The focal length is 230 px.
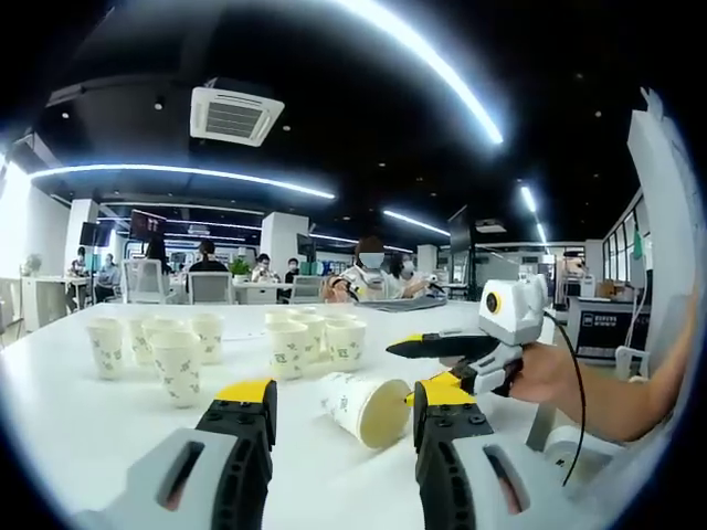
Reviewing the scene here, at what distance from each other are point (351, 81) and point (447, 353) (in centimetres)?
240.4

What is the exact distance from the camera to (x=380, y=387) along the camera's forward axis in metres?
0.176

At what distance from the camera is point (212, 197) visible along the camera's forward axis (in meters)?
4.473

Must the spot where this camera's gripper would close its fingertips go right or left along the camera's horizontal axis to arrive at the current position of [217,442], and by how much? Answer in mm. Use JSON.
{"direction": "left", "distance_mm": 43}

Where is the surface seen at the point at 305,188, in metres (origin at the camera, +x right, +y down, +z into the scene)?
(-0.857, -1.697, 4.141)

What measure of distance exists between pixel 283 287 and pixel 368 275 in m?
1.644

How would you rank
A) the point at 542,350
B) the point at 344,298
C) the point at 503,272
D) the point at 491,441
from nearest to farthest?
the point at 491,441 → the point at 542,350 → the point at 344,298 → the point at 503,272

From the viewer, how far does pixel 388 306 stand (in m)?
1.264

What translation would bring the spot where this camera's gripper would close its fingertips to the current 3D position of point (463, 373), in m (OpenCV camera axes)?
(0.105, 0.037, 0.057)

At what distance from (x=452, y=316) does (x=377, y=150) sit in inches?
107.65

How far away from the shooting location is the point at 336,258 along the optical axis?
5.876 m

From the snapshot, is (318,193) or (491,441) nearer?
(491,441)

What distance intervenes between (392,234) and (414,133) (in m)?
3.285

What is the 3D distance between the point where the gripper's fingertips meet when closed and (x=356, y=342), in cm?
25.7

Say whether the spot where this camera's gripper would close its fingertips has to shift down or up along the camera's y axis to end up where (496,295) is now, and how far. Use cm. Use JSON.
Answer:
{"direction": "up", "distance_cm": 3.2}

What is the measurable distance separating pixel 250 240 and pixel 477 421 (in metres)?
6.397

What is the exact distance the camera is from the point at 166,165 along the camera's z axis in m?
2.608

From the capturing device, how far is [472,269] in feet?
5.818

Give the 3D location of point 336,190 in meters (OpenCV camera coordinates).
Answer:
(-0.277, -1.695, 4.307)

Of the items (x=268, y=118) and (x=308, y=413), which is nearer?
(x=308, y=413)

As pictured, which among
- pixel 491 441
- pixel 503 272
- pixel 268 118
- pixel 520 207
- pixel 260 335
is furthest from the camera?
pixel 503 272

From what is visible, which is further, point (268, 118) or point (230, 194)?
point (230, 194)

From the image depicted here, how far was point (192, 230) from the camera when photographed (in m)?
5.028

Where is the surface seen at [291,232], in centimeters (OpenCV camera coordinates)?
(-155.9, -118.7, 589.8)

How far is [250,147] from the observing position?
8.967ft

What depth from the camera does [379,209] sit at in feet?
16.960

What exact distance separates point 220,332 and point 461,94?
90.80 inches
